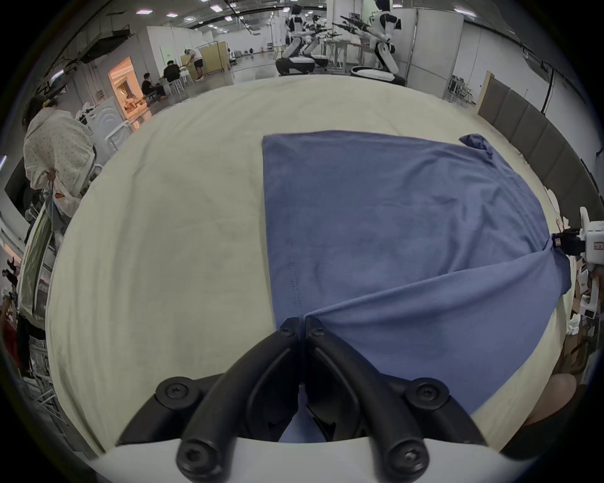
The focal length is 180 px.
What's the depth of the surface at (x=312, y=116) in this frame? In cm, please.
26.3

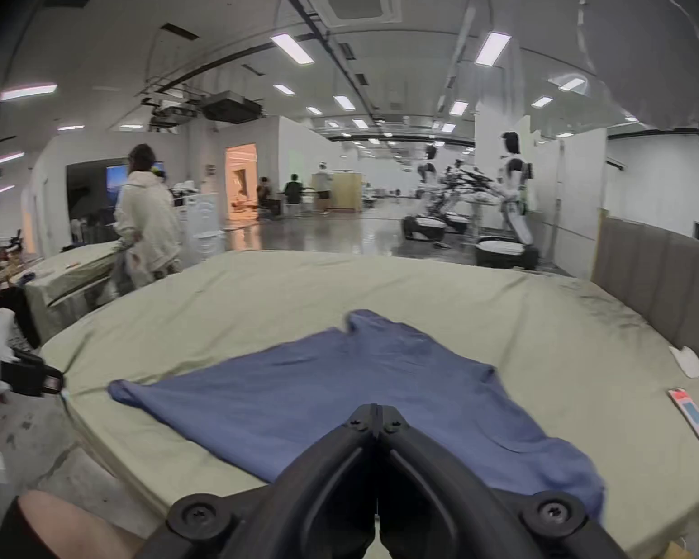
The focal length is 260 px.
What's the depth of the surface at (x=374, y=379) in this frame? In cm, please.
40.4

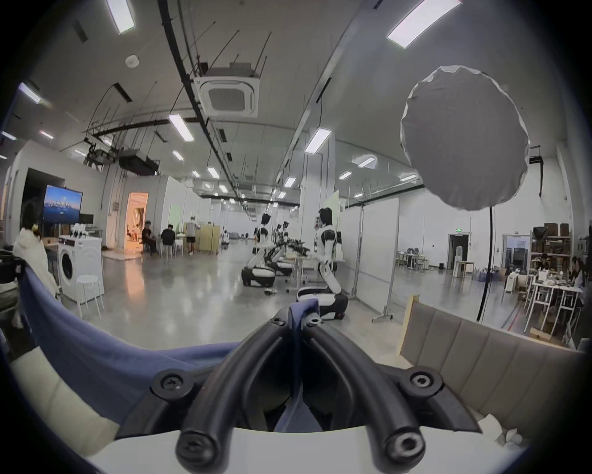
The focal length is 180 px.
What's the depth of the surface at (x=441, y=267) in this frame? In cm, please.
771.9

